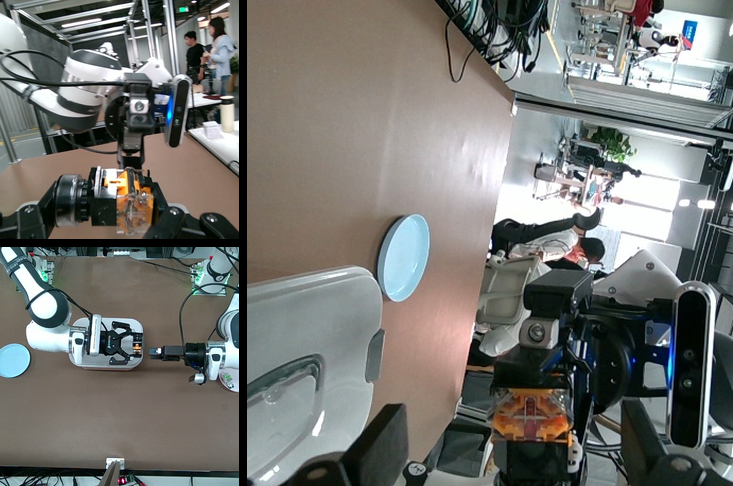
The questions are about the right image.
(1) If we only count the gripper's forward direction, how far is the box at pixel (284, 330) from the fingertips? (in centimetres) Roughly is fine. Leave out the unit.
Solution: 19
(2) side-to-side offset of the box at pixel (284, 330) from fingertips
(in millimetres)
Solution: 214 left
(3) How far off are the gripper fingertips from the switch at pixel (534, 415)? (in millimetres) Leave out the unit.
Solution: 125
